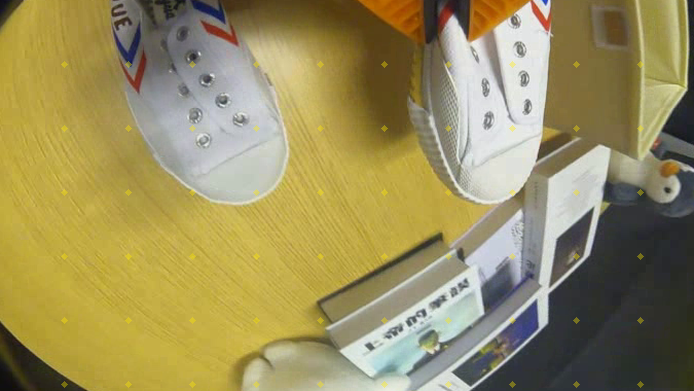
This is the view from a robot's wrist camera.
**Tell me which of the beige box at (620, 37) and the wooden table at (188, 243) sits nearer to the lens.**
beige box

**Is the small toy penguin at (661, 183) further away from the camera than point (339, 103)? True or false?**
true

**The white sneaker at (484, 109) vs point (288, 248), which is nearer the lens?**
white sneaker at (484, 109)

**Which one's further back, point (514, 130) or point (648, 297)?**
point (648, 297)

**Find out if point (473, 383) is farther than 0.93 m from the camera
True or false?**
false

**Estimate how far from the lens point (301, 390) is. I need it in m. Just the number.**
0.282

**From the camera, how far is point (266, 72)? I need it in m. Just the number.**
0.227

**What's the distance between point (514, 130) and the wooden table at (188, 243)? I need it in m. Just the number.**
0.256

